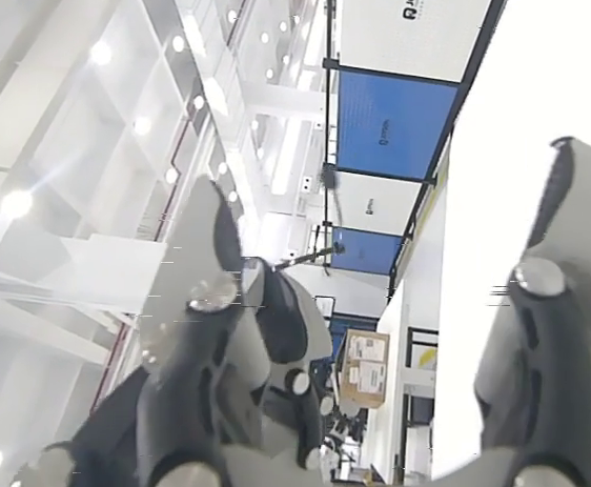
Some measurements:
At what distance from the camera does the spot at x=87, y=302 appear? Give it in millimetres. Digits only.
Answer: 5235
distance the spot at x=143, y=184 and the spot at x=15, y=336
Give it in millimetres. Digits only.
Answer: 2156
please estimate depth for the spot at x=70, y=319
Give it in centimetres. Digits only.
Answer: 605.8
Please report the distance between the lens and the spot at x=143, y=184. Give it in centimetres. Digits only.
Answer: 656.7
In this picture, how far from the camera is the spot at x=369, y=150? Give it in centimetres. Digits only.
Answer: 373.8
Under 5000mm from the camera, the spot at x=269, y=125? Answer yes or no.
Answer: no
